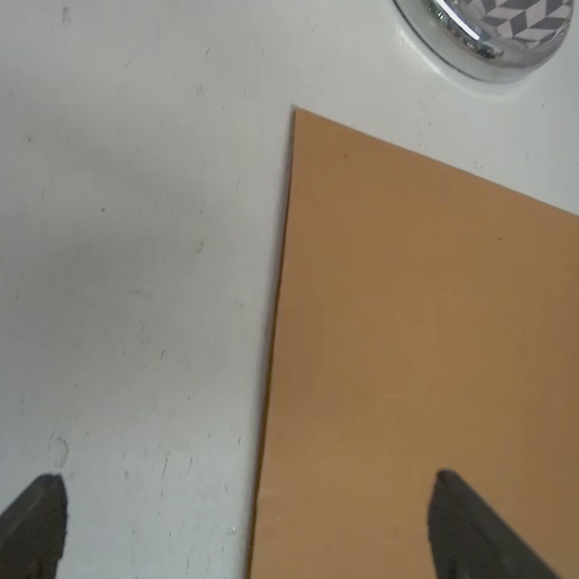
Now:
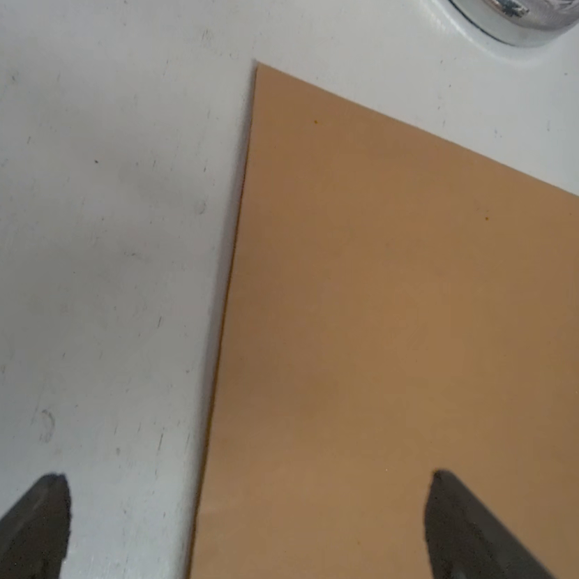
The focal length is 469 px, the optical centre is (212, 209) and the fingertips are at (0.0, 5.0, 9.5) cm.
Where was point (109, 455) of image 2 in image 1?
[118, 479]
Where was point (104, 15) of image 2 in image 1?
[110, 79]
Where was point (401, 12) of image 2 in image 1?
[382, 58]
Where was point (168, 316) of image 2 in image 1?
[172, 348]
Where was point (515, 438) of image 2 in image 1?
[528, 442]
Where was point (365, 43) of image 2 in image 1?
[348, 88]
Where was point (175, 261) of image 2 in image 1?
[178, 296]
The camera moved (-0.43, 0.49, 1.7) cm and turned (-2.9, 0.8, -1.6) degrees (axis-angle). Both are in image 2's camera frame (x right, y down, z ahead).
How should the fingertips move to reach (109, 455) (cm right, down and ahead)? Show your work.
In image 1: (118, 479)
Lens distortion: small
Corrected for the turn = (118, 479) rotated by (2.9, -0.8, 1.6) degrees = (107, 446)
Shift in y = 446 - 455 = -9 px, too small to triangulate
Depth ≈ 14.4 cm
Right of the camera ≈ -3.2 cm
Down from the camera ≈ 7.1 cm
Offset = (right, down, depth) - fingertips = (-3.2, 7.1, 14.4) - (0.0, 5.0, 9.5) = (-3.2, 2.1, 4.9) cm
Would closing now pinch that exact spot? no
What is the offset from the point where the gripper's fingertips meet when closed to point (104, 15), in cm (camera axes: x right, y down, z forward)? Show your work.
In image 1: (110, 79)
Lens distortion: small, but non-square pixels can throw off triangulation
Depth ≈ 16.5 cm
Right of the camera ≈ -3.8 cm
Down from the camera ≈ -6.4 cm
Offset = (right, down, depth) - fingertips = (-3.8, -6.4, 16.5) - (0.0, 5.0, 9.5) = (-3.8, -11.4, 7.0) cm
Would closing now pinch that exact spot? no
